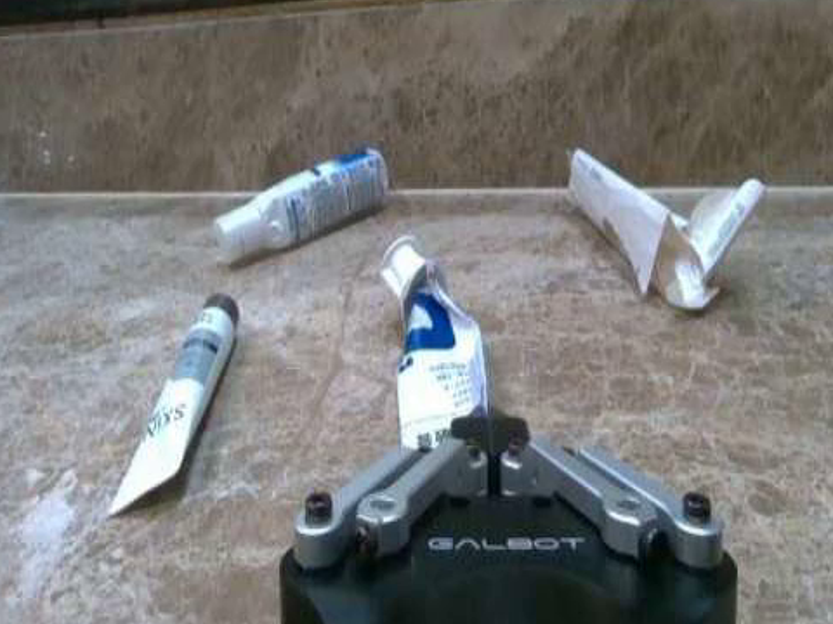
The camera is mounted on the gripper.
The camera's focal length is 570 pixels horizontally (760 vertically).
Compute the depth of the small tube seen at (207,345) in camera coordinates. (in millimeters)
The depth is 290 mm.
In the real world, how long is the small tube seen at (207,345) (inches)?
Around 4.3 in, longest side.
